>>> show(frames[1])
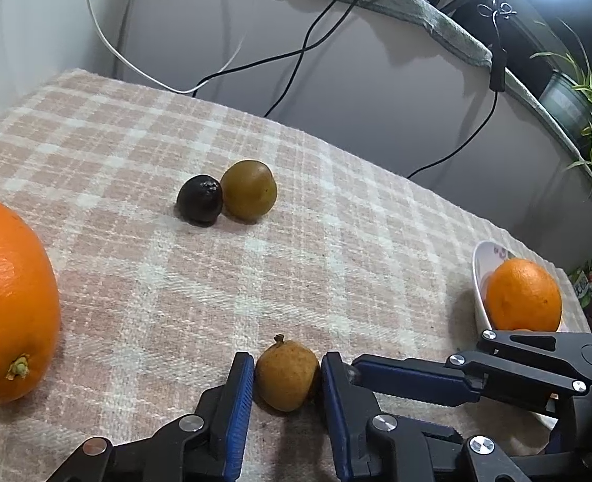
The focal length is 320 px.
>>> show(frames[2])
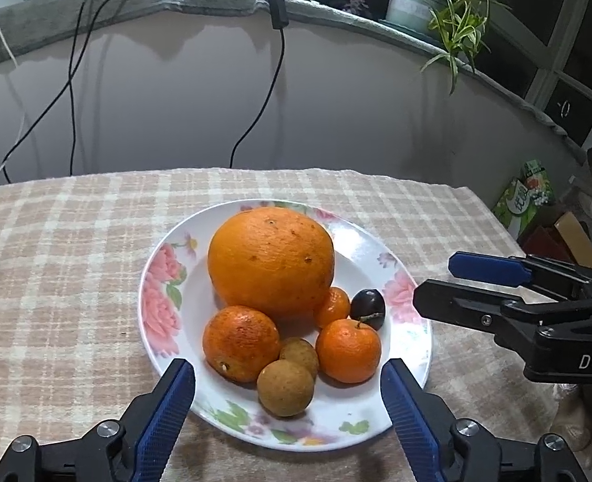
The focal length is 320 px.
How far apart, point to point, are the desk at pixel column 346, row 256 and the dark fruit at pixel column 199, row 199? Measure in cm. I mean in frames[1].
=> About 9.8 centimeters, straight-line.
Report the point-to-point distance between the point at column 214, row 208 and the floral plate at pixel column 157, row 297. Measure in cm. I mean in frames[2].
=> roughly 8.4 centimeters
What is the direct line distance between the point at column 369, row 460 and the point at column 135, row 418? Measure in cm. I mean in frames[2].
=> Close to 13.5 centimeters.
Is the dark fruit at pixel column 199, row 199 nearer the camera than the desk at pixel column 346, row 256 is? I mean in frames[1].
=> yes
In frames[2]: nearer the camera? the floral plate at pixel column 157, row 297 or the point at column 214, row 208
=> The closer one is the floral plate at pixel column 157, row 297.
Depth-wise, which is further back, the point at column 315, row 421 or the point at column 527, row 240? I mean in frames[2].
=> The point at column 527, row 240, I'd say.
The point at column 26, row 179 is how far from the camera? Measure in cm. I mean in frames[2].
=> Approximately 38.0 centimeters.
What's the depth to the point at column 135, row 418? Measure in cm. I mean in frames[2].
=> About 7.4 centimeters.
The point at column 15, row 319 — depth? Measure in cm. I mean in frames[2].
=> The depth is 15.0 centimeters.
